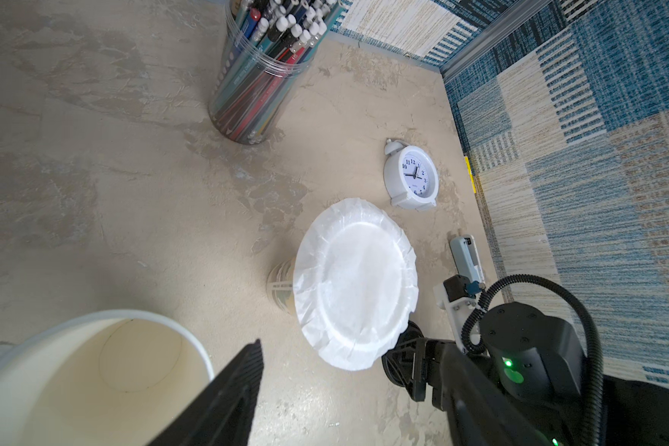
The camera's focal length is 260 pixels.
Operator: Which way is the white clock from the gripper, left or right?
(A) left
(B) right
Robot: B
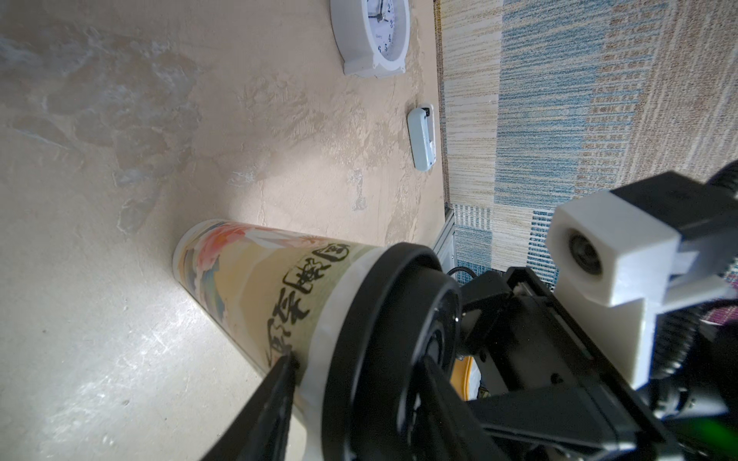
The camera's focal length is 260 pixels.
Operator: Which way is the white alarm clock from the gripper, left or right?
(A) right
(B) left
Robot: A
